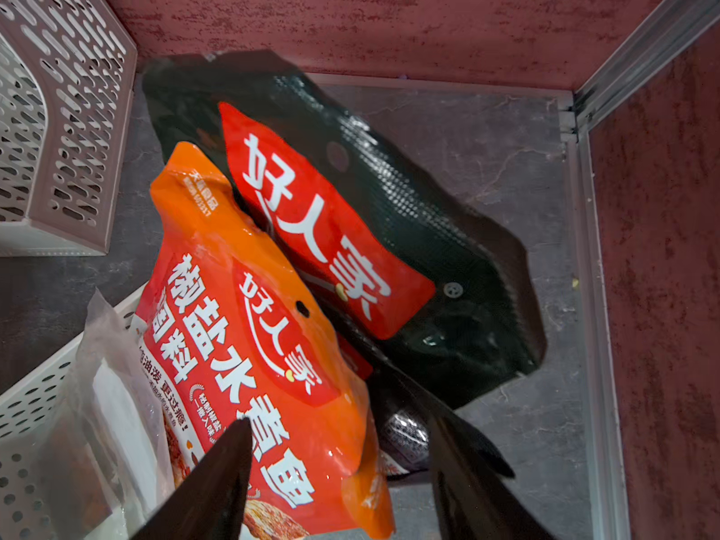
**Give me the range from the camera to the red label located at (332,232). (in cm)**
approx. 11.0 cm

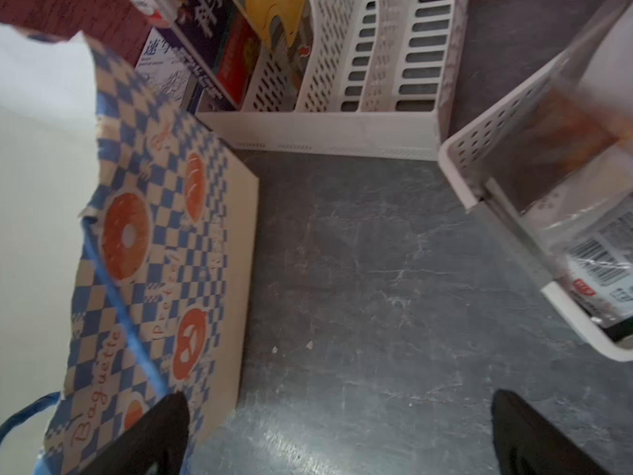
**Give me the range from the camera to the white perforated basket located at (503,111). (in cm)**
approx. 29.8 cm

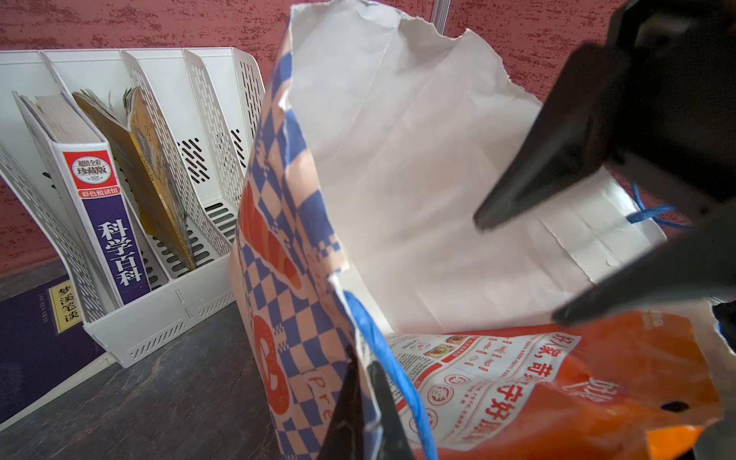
**Give me the range from the camera to pixel (255,87). (in cm)**
approx. 45.8 cm

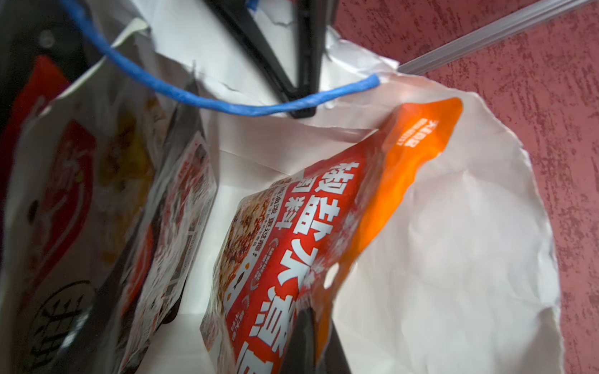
**Give me the range from the camera to pixel (37,58). (in cm)**
approx. 9.3 cm

